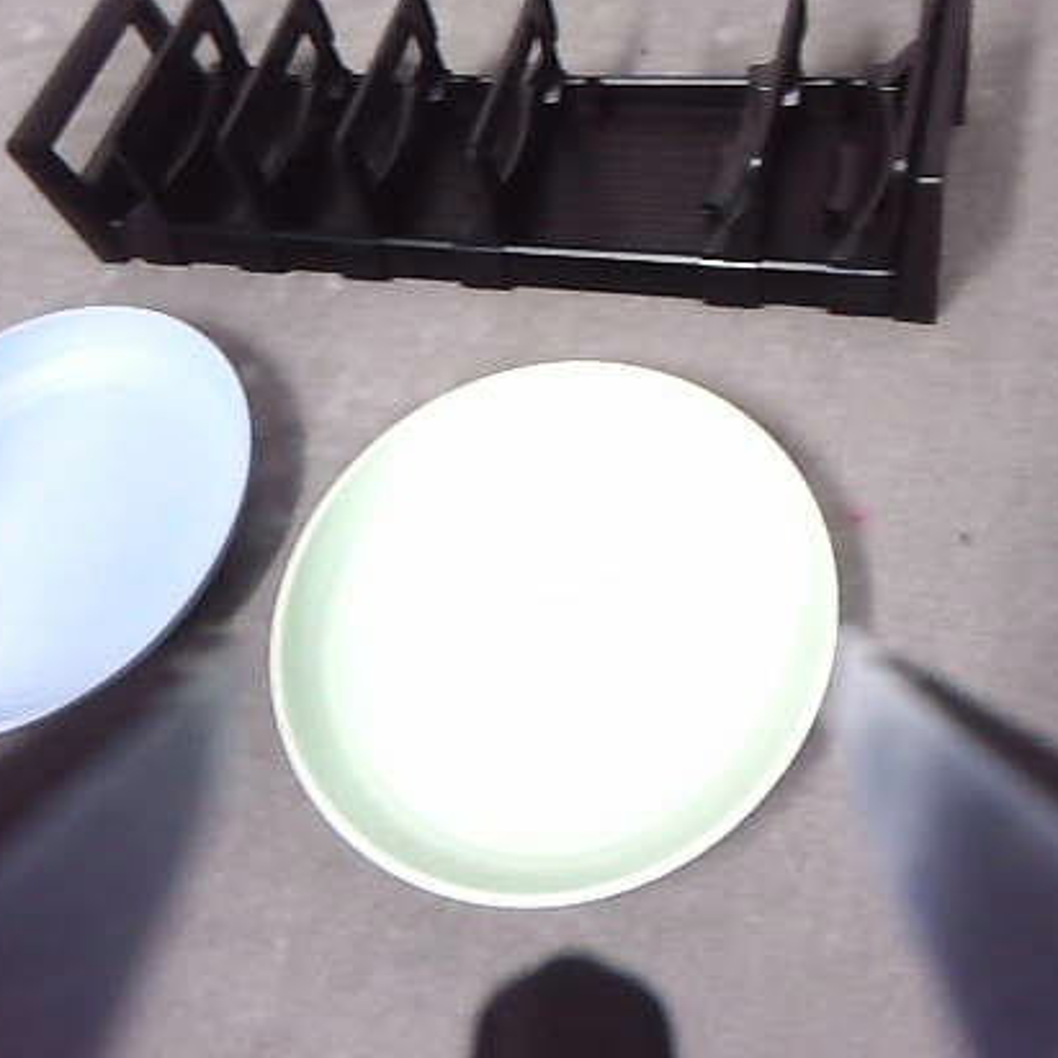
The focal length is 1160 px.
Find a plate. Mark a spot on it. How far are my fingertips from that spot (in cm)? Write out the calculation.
Where the fingertips would meet: at (568, 715), depth ≈ 12.3 cm
Plate: at (552, 657), depth ≈ 41.5 cm
Ahead = object depth − fingertip depth = 41.5 − 12.3 = 29.2 cm
Right of the fingertips ≈ -0.3 cm
Down from the fingertips ≈ 5.0 cm
Total distance = √(ahead² + right² + down²) = √(29.2² + (-0.3)² + 5.0²) = 29.6 cm
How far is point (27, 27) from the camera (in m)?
0.693
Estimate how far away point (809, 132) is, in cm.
50.1
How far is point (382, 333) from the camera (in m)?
0.513
